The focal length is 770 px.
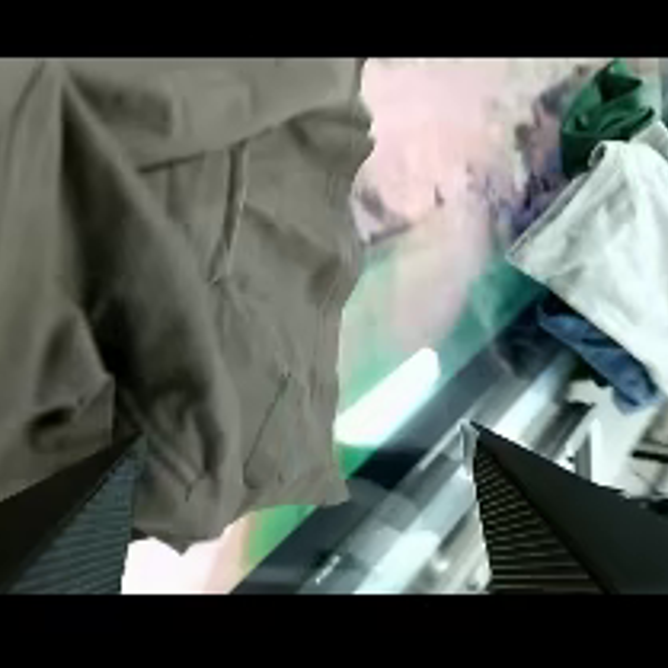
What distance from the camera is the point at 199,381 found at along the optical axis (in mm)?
315

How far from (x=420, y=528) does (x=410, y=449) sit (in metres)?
0.068

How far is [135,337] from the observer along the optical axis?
32.1 centimetres

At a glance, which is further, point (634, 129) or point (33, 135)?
point (634, 129)

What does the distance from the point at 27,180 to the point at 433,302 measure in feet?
1.202

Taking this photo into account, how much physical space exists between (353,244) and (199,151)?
0.149 metres

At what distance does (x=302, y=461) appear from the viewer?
18.10 inches

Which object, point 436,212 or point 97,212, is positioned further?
point 436,212

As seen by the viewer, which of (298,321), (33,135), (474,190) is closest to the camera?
(33,135)

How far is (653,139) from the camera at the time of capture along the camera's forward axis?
0.751 meters

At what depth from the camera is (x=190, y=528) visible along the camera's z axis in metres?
0.318

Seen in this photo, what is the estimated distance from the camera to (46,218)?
1.037 feet

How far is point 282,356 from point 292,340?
0.054ft

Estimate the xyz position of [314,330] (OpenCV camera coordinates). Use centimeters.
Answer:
(-1.2, -0.2, 47.5)

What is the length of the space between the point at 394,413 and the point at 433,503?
0.101m

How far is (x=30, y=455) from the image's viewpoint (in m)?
0.318

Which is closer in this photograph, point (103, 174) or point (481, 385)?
point (103, 174)

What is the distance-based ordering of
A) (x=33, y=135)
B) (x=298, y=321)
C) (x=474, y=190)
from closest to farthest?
1. (x=33, y=135)
2. (x=298, y=321)
3. (x=474, y=190)

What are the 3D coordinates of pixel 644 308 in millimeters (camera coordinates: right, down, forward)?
(306, -25, 772)

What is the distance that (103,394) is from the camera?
1.062 feet

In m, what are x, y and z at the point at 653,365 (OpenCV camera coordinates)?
(0.337, 0.034, 0.825)

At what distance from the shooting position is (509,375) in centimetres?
74.4

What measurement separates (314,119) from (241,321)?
0.424ft
